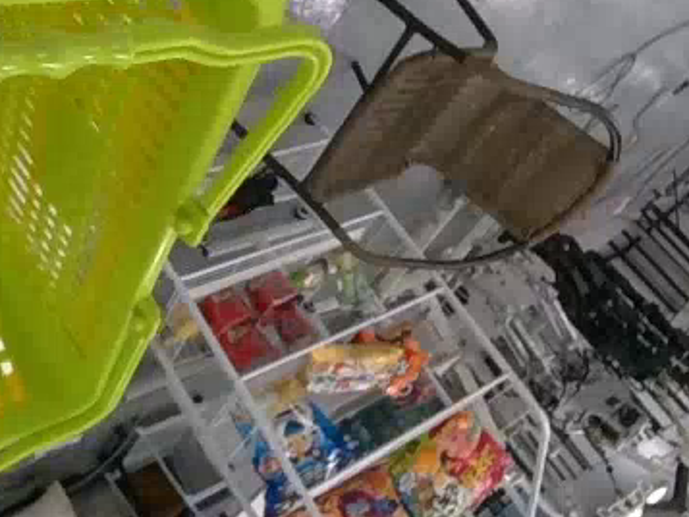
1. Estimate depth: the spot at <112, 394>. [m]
0.5 m
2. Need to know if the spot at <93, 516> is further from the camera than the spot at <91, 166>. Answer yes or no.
Yes
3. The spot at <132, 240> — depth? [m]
0.4 m
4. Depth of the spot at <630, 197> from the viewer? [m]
6.7 m
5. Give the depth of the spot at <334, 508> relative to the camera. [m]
1.8 m
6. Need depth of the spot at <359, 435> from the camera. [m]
2.0 m
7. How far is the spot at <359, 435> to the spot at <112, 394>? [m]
1.6 m
